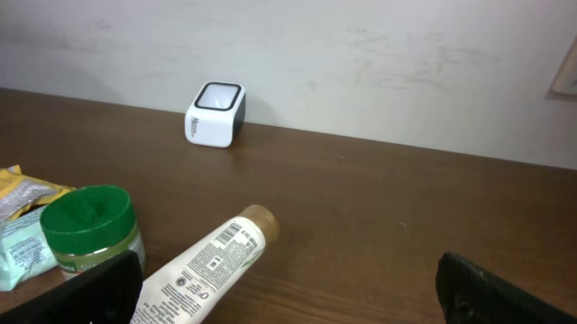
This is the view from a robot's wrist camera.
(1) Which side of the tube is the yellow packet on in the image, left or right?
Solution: left
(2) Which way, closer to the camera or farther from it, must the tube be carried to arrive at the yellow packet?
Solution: farther
